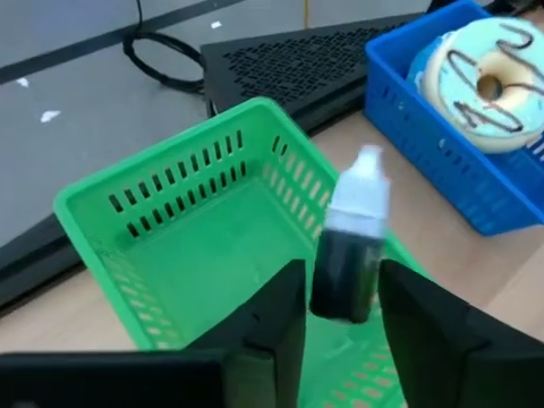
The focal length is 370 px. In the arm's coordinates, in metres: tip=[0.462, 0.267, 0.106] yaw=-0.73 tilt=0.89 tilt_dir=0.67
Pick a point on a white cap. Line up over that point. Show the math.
White cap: at (358, 197)
Where the gripper would land: (340, 272)
Gap right in the picture ≈ 0.001 m
Gap up in the picture ≈ 0.016 m
Picture right, in the arm's axes = (cos(yaw), sin(yaw)) = (cos(-0.73), sin(-0.73)) = (0.745, -0.667)
Picture up, in the arm's axes = (-sin(yaw), cos(yaw)) = (0.667, 0.745)
Move = gap right × picture right + gap up × picture up = 0.001 × (0.745, -0.667) + 0.016 × (0.667, 0.745) = (0.011, 0.011) m
Goal = tip + move = (0.462, 0.267) + (0.011, 0.011) = (0.473, 0.278) m
Length of the move = √(0.011² + 0.011²) = 0.016 m
Lined up already (within 0.02 m)? 0.016 < 0.02, so yes
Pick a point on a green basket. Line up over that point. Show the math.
Green basket: at (186, 245)
Where the gripper would land: (340, 272)
Gap right in the picture ≈ -0.059 m
Gap up in the picture ≈ 0.046 m
Picture right, in the arm's axes = (cos(yaw), sin(yaw)) = (cos(-0.73), sin(-0.73)) = (0.745, -0.667)
Picture up, in the arm's axes = (-sin(yaw), cos(yaw)) = (0.667, 0.745)
Move = gap right × picture right + gap up × picture up = -0.059 × (0.745, -0.667) + 0.046 × (0.667, 0.745) = (-0.013, 0.074) m
Goal = tip + move = (0.462, 0.267) + (-0.013, 0.074) = (0.449, 0.341) m
Length of the move = √((-0.013)² + 0.074²) = 0.075 m
Lined up already (within 0.02 m)? 0.075 ≥ 0.02, so no
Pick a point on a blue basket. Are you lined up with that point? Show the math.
Blue basket: at (508, 180)
Where the gripper would land: (340, 272)
Gap right in the picture ≈ 0.108 m
Gap up in the picture ≈ 0.073 m
Picture right, in the arm's axes = (cos(yaw), sin(yaw)) = (cos(-0.73), sin(-0.73)) = (0.745, -0.667)
Picture up, in the arm's axes = (-sin(yaw), cos(yaw)) = (0.667, 0.745)
Move = gap right × picture right + gap up × picture up = 0.108 × (0.745, -0.667) + 0.073 × (0.667, 0.745) = (0.129, -0.018) m
Goal = tip + move = (0.462, 0.267) + (0.129, -0.018) = (0.591, 0.249) m
Length of the move = √(0.129² + (-0.018)²) = 0.130 m
Lined up (within 0.02 m)? 0.130 ≥ 0.02, so no
